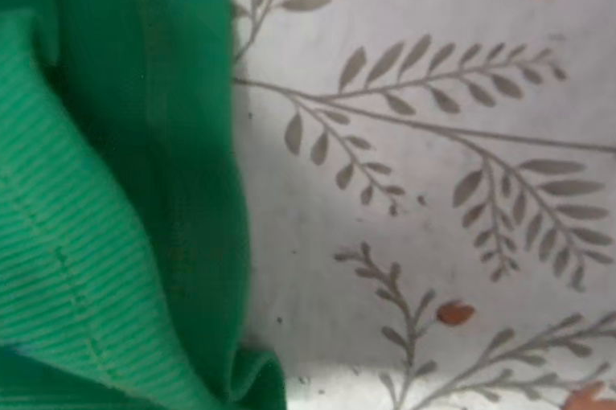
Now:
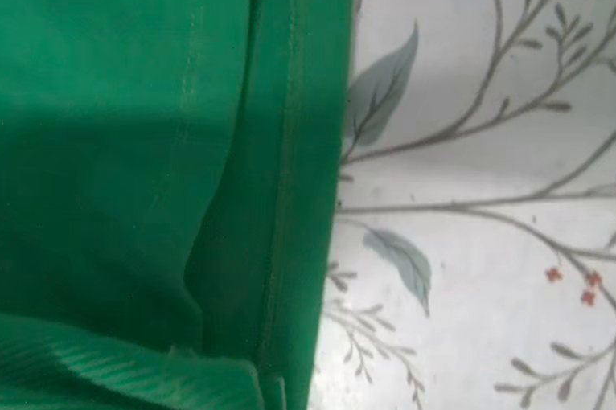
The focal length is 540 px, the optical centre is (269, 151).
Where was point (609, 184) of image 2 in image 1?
out of view
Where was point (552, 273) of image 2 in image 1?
out of view
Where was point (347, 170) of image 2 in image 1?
out of view
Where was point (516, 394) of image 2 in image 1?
out of view
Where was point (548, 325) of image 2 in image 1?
out of view
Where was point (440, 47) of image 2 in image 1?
out of view
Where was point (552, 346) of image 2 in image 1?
out of view
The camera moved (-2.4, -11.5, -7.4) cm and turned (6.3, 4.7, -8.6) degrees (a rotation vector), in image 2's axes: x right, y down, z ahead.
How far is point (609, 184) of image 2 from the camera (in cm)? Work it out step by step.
Same point in image 1: out of view, so can't triangulate
Estimated depth ≈ 13.9 cm
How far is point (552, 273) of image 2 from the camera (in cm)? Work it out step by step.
Same point in image 1: out of view, so can't triangulate
Estimated depth ≈ 14.5 cm
